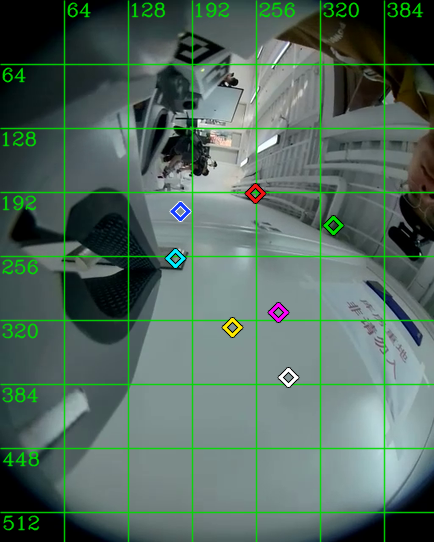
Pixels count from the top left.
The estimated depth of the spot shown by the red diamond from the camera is 219.9 centimeters.
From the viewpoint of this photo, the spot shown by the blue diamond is 58.0 centimeters away.
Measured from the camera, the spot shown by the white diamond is 8.9 centimeters away.
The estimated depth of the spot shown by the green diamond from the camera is 82.3 centimeters.
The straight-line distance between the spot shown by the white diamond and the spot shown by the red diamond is 273.2 centimeters.
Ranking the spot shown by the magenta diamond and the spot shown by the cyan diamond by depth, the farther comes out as the spot shown by the cyan diamond.
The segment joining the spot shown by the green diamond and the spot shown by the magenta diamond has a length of 119.5 centimeters.
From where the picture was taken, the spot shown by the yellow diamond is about 13.4 centimeters away.
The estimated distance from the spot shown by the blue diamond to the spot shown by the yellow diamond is 60.5 centimeters.
